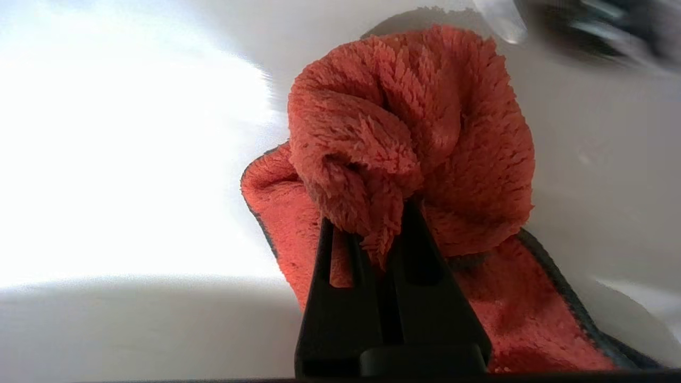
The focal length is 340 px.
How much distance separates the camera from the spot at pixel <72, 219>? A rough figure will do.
~7 in

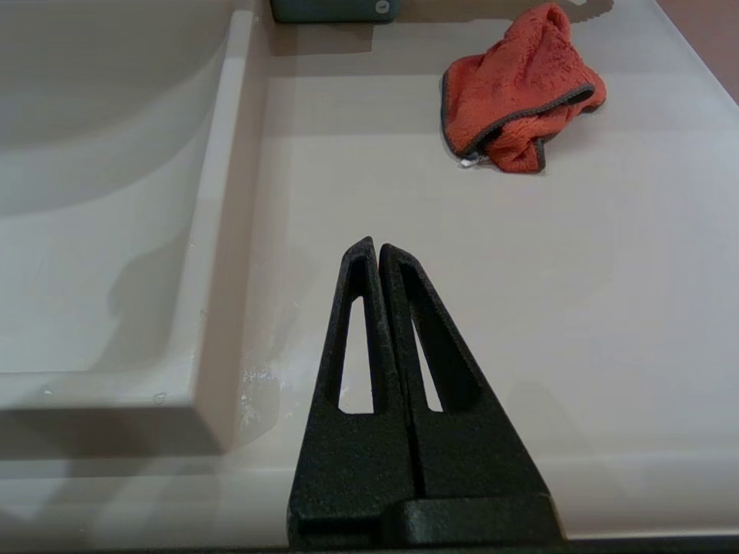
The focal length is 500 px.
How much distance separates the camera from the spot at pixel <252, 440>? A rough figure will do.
~9 in

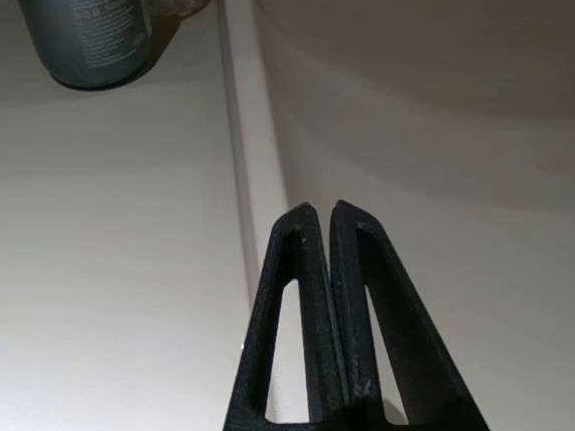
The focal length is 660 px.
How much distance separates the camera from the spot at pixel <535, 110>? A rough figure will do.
~19 in

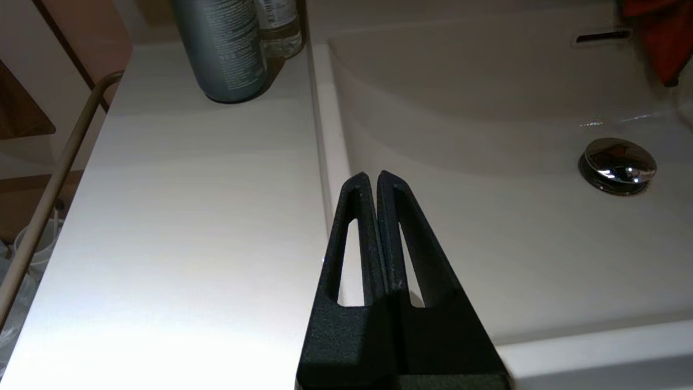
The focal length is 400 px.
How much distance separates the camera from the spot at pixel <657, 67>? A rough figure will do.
~18 in

